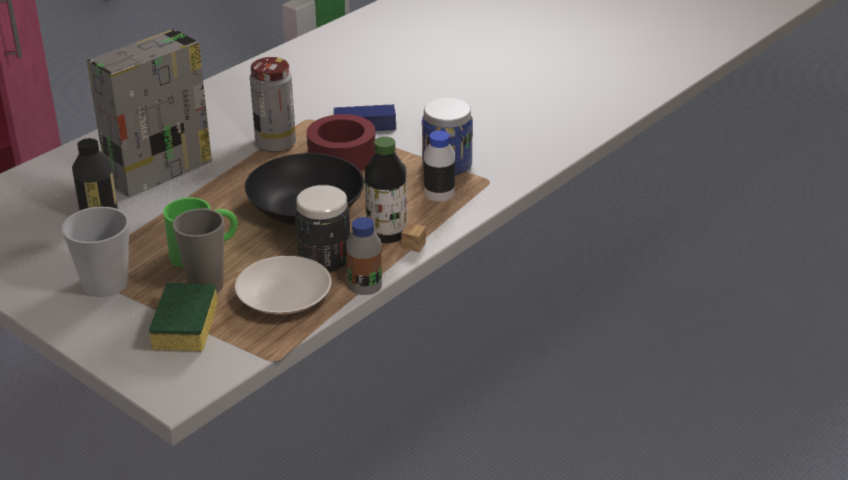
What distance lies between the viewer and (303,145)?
2.20 meters

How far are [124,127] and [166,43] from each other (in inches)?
5.72

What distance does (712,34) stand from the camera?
254.3 centimetres

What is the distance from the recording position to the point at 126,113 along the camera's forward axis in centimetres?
199.9

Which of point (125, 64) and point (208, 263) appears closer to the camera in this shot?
point (208, 263)

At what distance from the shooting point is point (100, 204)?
78.32 inches

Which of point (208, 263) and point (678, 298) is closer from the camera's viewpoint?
point (208, 263)

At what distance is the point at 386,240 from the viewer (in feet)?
6.43

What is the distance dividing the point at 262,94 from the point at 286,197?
18.0 cm

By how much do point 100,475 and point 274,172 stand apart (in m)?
0.82

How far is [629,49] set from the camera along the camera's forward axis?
249.1 cm

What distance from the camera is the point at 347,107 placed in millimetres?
2248

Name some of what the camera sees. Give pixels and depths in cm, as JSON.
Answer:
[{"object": "bowl", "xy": [283, 284], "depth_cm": 187.2}, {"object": "jar", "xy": [323, 226], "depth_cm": 185.2}]

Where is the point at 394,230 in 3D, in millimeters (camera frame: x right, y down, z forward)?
(-43, -14, 1953)

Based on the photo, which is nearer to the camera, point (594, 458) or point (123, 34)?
point (594, 458)

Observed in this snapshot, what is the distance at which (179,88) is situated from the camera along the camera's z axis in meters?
2.05

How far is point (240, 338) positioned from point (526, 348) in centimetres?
118.0

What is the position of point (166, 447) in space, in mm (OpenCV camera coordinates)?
(-503, 406, 2609)
